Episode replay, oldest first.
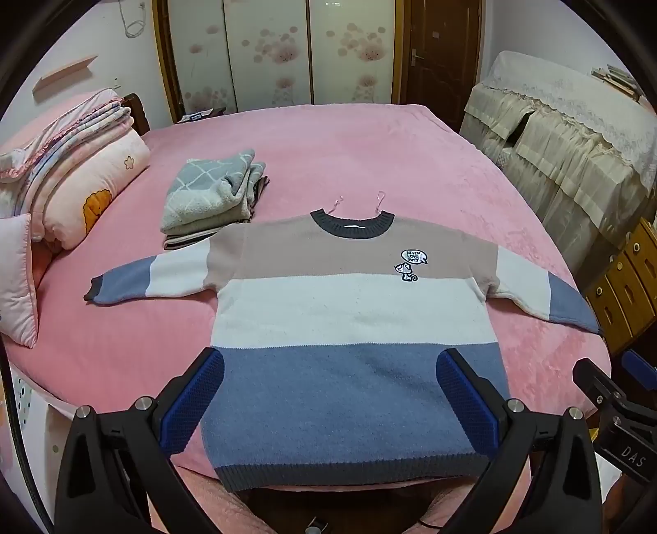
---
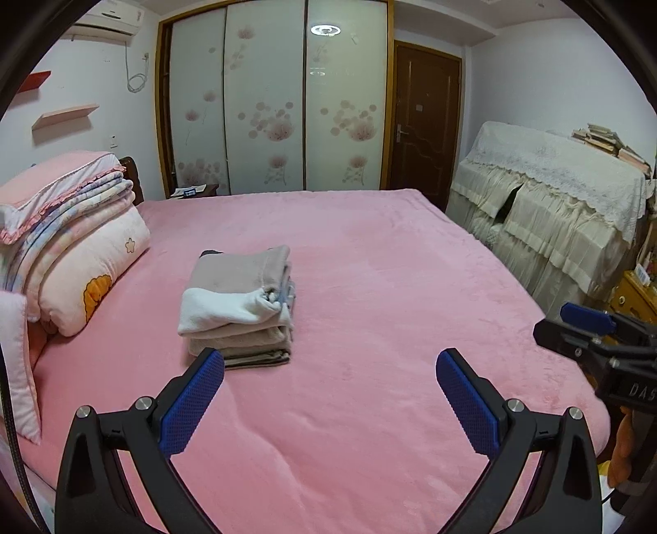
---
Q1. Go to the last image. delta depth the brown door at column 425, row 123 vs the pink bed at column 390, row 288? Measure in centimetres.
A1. 163.6 cm

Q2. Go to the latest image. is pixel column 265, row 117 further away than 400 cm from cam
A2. no

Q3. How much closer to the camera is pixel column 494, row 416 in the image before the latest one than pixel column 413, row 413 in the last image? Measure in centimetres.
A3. 34.8 cm

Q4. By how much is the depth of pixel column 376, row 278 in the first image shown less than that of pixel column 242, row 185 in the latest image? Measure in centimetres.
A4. 173.6 cm

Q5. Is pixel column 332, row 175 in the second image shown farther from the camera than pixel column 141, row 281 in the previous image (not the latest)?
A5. yes

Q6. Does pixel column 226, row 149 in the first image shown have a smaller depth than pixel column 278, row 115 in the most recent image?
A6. yes

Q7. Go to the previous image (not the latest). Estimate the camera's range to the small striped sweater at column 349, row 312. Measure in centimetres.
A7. 37.8 cm

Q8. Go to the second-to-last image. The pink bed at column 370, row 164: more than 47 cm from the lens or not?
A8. yes

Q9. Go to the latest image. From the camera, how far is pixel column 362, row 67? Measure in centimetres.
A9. 155.6 cm

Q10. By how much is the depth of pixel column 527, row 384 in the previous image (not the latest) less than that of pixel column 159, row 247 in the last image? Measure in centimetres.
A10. 68.2 cm

